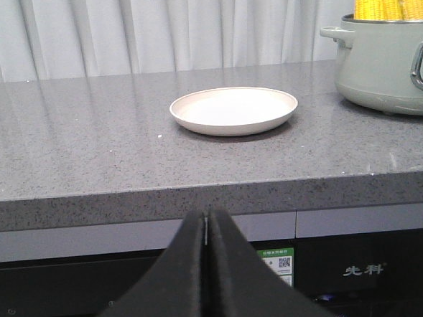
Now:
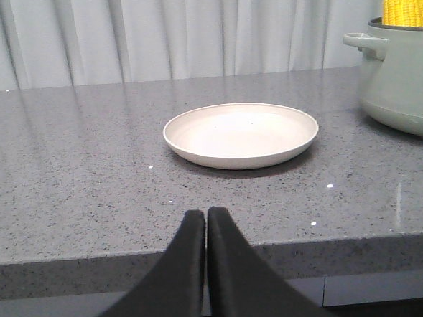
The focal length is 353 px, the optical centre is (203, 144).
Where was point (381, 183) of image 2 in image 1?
[343, 144]
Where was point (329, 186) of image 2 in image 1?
[302, 146]
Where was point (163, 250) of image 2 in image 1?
[172, 187]
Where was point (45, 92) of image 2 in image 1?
[62, 82]
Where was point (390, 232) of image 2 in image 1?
[342, 173]
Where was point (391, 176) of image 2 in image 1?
[352, 139]
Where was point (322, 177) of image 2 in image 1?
[297, 141]
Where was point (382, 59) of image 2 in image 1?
[350, 48]
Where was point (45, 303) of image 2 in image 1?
[82, 229]
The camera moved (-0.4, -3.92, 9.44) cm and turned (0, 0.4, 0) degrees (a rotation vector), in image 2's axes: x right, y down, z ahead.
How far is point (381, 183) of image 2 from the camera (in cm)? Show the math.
In image 1: (343, 144)
Lens distortion: small
Without the rotation = (343, 144) rotated by (0, -0.4, 0) degrees = (340, 144)
Shift in x = 340 - 381 = -41 px
Pixels from centre = 340 - 203 = 137 px
Depth = (focal length * move right - pixels from centre * move ahead) / shift = (353 * (-0.4) - 137 * 9.44) / (-41) = (-141.2 - 1293.28) / (-41) = -1434.48 / (-41) = 35.0 cm
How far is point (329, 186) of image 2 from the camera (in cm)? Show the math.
In image 1: (302, 146)
Lens distortion: small
Without the rotation = (302, 146) rotated by (0, -0.4, 0) degrees = (299, 146)
Shift in y = 146 - 186 = -40 px
Pixels from centre = 146 - 144 = 2 px
Depth = (focal length * move down - pixels from centre * move ahead) / shift = (353 * (-3.92) - 2 * 9.44) / (-40) = (-1383.76 - 18.88) / (-40) = -1402.64 / (-40) = 35.1 cm
